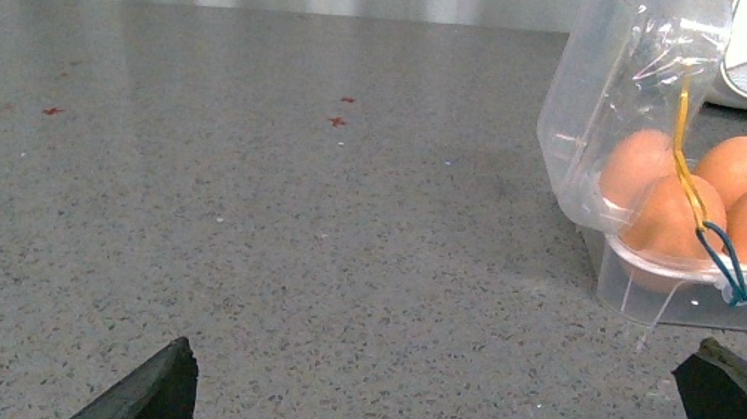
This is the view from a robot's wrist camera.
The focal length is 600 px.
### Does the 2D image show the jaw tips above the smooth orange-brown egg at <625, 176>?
No

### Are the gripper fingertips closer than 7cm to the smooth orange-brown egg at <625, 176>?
No

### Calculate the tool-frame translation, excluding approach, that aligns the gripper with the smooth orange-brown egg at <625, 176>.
Right: 8.6cm / down: 2.7cm

